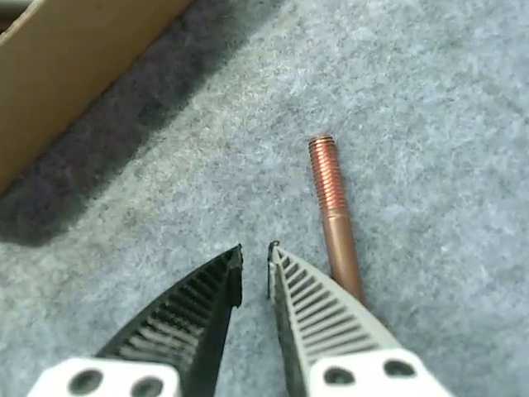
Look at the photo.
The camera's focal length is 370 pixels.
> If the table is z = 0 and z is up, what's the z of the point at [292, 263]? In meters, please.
0.019 m
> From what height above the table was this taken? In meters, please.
0.136 m
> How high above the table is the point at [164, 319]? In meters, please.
0.040 m
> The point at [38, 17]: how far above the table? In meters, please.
0.047 m
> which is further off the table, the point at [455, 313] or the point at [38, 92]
the point at [38, 92]
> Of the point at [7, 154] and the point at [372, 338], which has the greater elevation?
the point at [372, 338]
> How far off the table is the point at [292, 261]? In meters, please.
0.017 m
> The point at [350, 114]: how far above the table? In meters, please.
0.000 m
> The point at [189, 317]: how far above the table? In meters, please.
0.039 m
